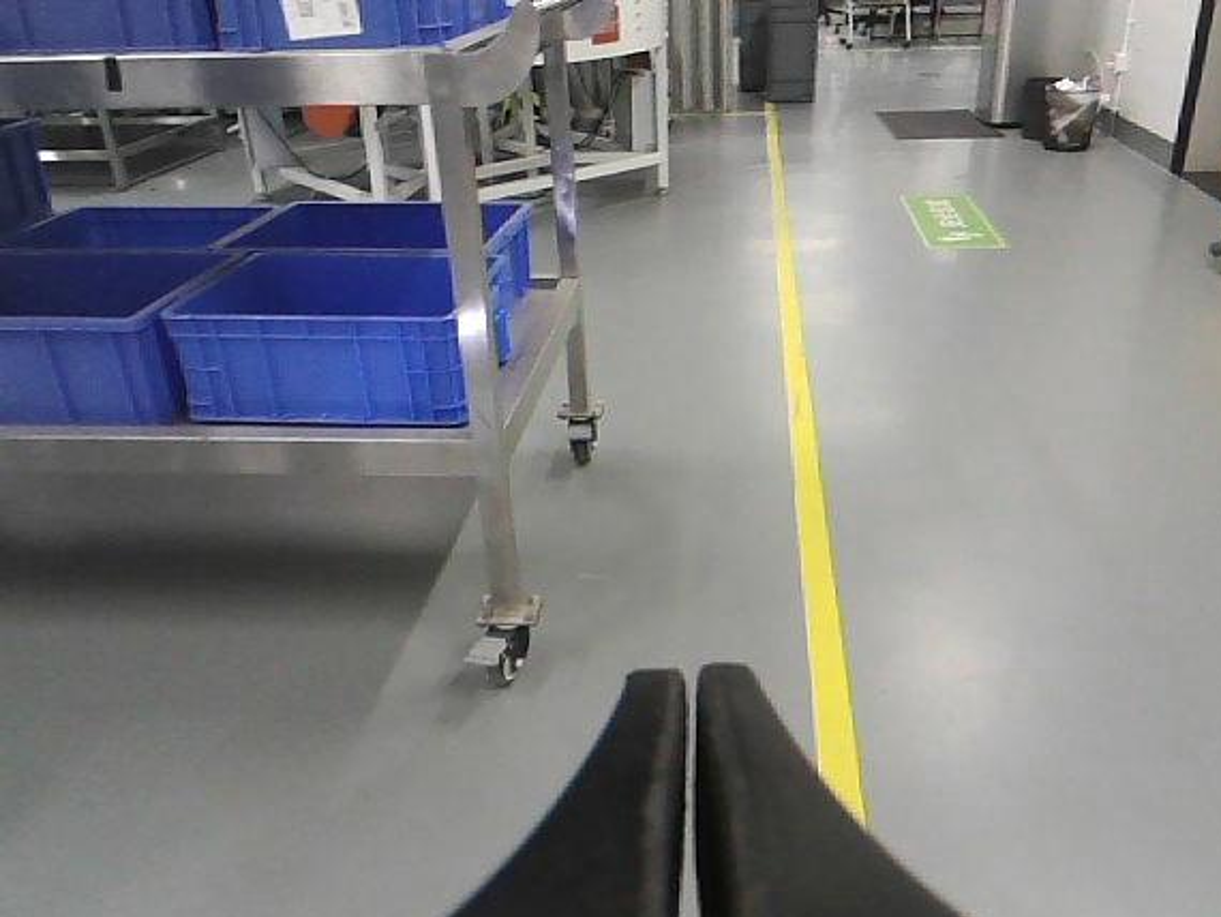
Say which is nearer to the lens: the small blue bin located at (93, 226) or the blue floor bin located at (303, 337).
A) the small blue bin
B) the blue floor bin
B
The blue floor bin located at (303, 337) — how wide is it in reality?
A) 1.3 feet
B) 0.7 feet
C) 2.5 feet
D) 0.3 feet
A
